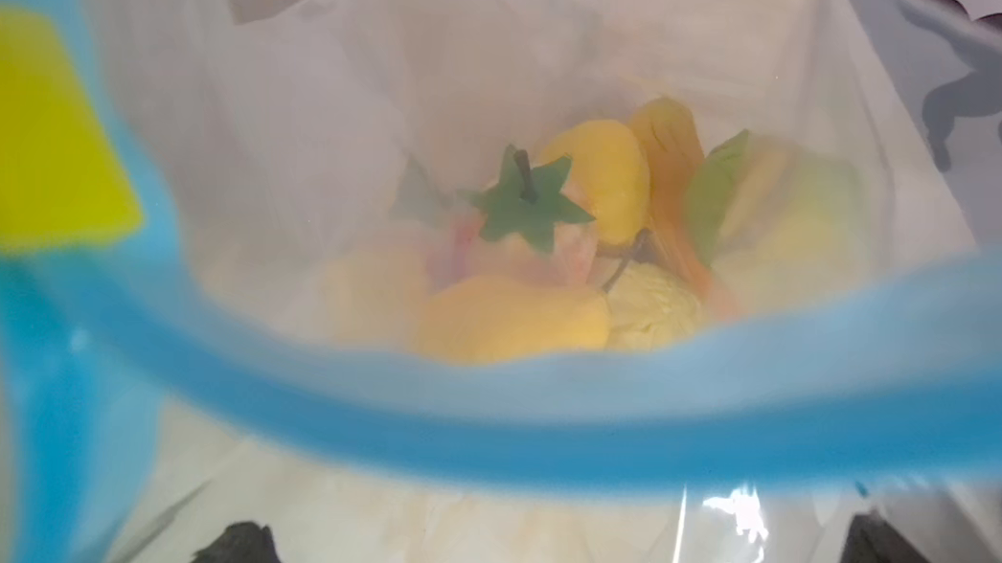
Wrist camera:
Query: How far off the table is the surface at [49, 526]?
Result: 0 mm
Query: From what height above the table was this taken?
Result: 259 mm
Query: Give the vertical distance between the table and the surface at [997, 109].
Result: 44 mm
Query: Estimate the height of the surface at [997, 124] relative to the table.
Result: 43 mm
